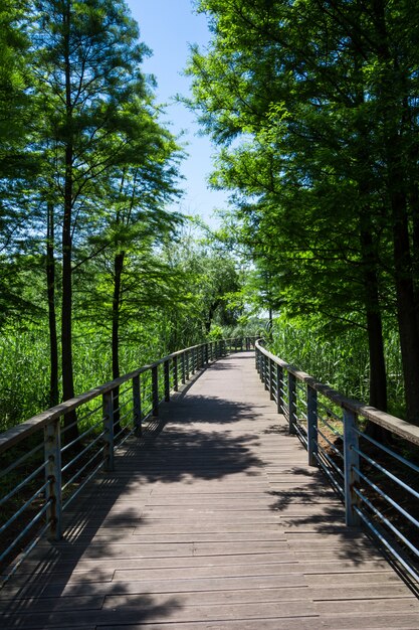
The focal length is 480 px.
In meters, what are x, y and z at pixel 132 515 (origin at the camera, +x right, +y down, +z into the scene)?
(-0.68, 1.77, 4.22)

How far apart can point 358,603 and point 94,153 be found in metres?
7.80

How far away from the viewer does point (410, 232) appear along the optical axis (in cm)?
680

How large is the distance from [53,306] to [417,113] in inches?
307

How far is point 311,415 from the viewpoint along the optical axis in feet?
17.9

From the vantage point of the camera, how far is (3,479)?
25.7ft

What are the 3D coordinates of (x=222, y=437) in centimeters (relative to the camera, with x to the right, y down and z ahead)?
(21, 192, 750)

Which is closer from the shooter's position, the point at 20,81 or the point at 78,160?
the point at 20,81

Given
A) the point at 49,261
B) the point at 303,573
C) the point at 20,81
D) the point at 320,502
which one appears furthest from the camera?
the point at 49,261

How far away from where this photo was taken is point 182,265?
2473 cm

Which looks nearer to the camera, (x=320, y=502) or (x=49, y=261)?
(x=320, y=502)

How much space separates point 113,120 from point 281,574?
7.42 metres

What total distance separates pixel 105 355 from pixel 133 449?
8.35 m

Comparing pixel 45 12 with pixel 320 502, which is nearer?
pixel 320 502

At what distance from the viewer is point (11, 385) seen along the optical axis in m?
11.6

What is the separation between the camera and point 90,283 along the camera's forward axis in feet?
32.7

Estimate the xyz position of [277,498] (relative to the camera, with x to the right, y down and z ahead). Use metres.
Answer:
(0.66, 1.76, 4.59)

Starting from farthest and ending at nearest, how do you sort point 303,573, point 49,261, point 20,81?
point 49,261
point 20,81
point 303,573

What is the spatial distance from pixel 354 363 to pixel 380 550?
8366mm

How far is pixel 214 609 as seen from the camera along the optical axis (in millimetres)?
2707

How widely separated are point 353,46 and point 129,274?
6.24 meters

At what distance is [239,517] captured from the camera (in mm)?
4137

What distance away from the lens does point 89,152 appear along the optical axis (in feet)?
27.9
